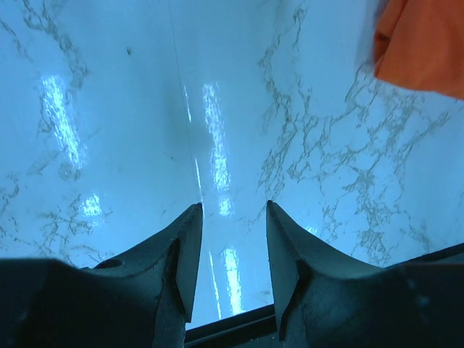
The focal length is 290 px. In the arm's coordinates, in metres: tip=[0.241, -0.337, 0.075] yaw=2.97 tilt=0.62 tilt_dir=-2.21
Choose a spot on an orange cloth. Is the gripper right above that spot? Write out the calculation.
Orange cloth: pixel (419, 32)
Where the gripper would land: (206, 172)
Error right in the picture ≈ 0.138 m
Error up in the picture ≈ 0.093 m
Picture right, in the arm's axes = (cos(yaw), sin(yaw)) = (cos(2.97), sin(2.97)) = (-0.985, 0.171)
Picture up, in the arm's axes = (-sin(yaw), cos(yaw)) = (-0.171, -0.985)
Move = error right × picture right + error up × picture up = 0.138 × (-0.985, 0.171) + 0.093 × (-0.171, -0.985) = (-0.152, -0.068) m
Goal = tip + move = (0.241, -0.337) + (-0.152, -0.068) = (0.089, -0.405) m
Distance to move = √((-0.152)² + (-0.068)²) = 0.167 m
Lined up (within 0.02 m)? 0.167 ≥ 0.02, so no
